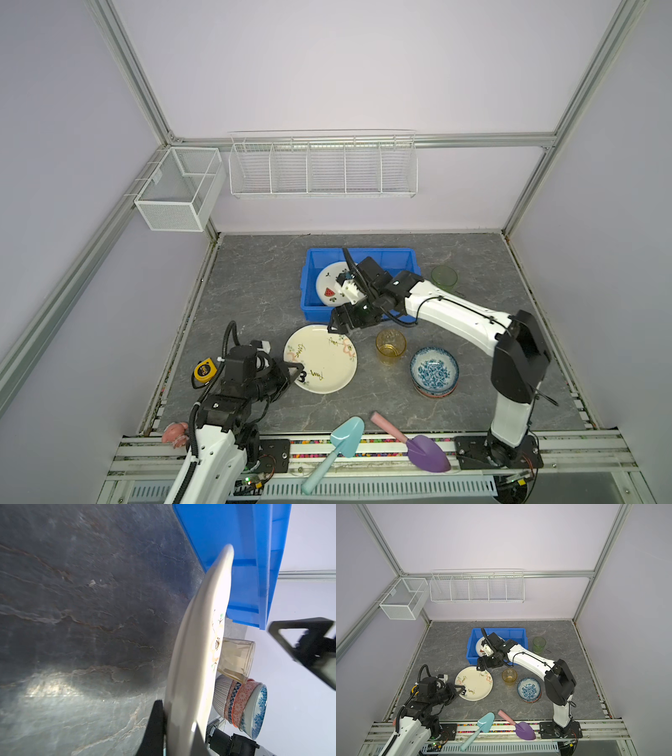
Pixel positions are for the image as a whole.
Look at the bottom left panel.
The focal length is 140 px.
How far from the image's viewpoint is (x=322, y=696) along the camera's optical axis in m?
0.583

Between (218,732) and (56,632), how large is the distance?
0.554 metres

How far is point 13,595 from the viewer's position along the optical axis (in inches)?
3.21

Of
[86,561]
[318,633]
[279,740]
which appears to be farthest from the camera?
[279,740]

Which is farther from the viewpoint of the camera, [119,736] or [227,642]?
[227,642]

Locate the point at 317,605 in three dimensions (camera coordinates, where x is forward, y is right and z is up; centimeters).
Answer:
(66.7, 71.6, 11.0)

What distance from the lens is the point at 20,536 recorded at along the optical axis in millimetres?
79

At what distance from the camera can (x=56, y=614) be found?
9.9cm

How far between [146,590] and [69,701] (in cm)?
11.8

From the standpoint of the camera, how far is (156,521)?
0.150 metres

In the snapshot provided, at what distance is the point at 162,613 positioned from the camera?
18.7cm

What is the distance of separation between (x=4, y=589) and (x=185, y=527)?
0.588 ft

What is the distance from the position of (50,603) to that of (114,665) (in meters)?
0.074

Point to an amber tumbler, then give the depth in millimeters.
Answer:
(235, 659), 265 millimeters

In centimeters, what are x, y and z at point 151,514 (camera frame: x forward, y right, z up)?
(14.3, -1.7, 11.0)

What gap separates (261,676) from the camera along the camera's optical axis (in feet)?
2.265

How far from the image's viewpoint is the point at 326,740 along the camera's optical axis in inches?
21.66

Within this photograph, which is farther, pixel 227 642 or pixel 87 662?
pixel 227 642
